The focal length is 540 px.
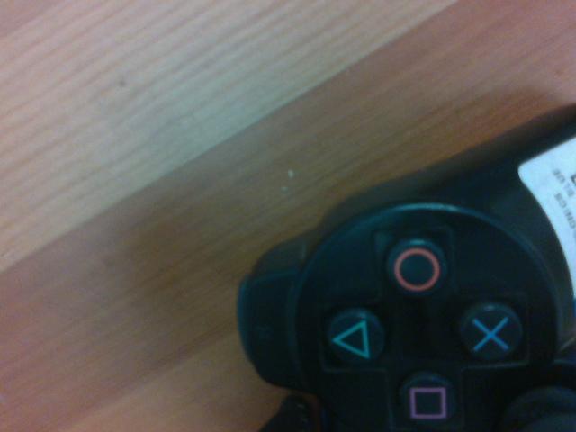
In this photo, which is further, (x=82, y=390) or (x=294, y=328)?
(x=82, y=390)

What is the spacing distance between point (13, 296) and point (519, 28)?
0.13 meters

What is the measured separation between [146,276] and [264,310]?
0.04 meters

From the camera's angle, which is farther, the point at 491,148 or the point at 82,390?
the point at 82,390

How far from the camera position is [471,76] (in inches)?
4.92

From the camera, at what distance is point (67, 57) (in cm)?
12.0

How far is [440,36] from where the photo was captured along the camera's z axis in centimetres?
12.3

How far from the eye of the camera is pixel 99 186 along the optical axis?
0.12 m

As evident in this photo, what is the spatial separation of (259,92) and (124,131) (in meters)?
0.03

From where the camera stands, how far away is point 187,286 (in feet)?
0.43

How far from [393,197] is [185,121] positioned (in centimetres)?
5.3

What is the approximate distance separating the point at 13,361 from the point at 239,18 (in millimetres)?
96

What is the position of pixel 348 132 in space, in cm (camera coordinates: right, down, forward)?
(1.4, -1.8, 12.6)

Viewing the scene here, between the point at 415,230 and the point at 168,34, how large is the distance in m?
0.07

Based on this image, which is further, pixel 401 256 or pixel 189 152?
pixel 189 152

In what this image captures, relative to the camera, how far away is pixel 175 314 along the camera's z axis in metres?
0.13

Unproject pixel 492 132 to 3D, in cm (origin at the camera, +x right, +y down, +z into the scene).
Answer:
(4.8, -1.8, 12.8)

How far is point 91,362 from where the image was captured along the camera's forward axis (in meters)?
0.13

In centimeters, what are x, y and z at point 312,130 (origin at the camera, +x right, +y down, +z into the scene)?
(0.5, -1.8, 12.5)

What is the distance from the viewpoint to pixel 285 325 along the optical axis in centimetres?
10.6

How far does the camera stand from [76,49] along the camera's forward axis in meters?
0.12
